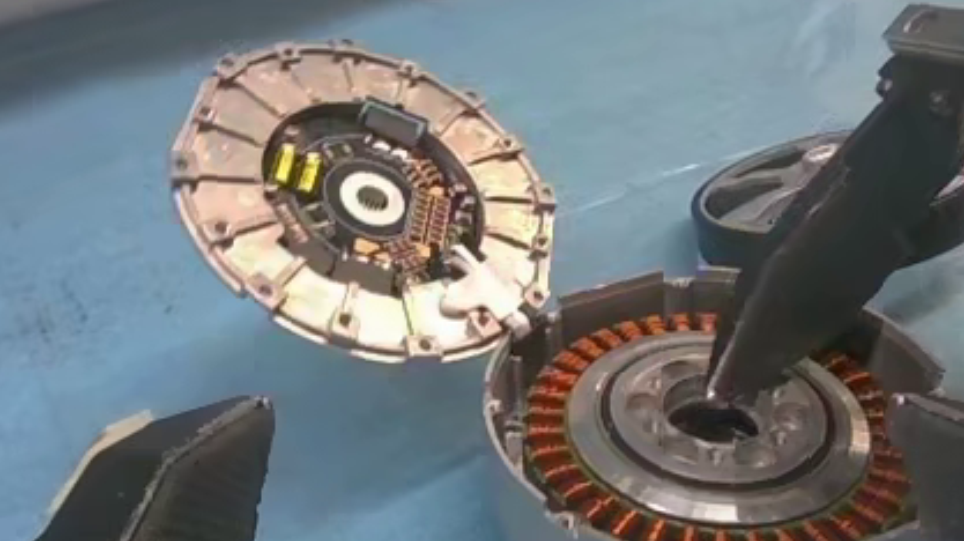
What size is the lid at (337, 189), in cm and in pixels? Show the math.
Real span ≈ 9.2 cm
Edge pixels: (189, 118), (547, 291)
Apparent span = √((547 - 189)² + (291 - 118)²) = 398 px
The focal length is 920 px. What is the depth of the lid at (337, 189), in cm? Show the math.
Depth = focal length × real span / apparent span = 920 × 9.2 / 398 = 21.3 cm
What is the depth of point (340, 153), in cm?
22.6
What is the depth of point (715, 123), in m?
0.382
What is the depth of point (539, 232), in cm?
22.8
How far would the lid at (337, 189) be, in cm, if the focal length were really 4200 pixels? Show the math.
Depth = focal length × real span / apparent span = 4200 × 9.2 / 398 = 97.1 cm
